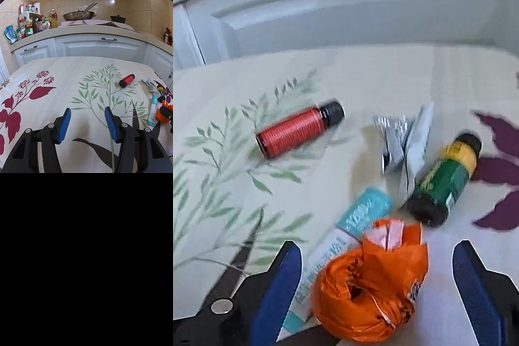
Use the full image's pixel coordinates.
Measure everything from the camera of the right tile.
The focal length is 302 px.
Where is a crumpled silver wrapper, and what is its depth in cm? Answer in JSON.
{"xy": [394, 140], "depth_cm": 19.0}
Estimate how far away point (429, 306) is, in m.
0.132
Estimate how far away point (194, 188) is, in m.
0.206
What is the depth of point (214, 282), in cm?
14.8
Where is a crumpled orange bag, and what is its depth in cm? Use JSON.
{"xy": [369, 289], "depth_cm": 11.2}
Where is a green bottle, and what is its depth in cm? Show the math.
Location: (442, 179)
Edge pixels: (429, 168), (463, 188)
Span in the image = √((463 - 429)² + (188 - 168)²) = 39 px
Actual span ≈ 2.2 cm
Depth = focal length × actual span / span in the image = 302 × 2.2 / 39 = 17.0 cm
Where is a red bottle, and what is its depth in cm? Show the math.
Location: (298, 129)
Edge pixels: (294, 113), (307, 141)
Span in the image = √((307 - 294)² + (141 - 113)²) = 31 px
Actual span ≈ 2.4 cm
Depth = focal length × actual span / span in the image = 302 × 2.4 / 31 = 23.4 cm
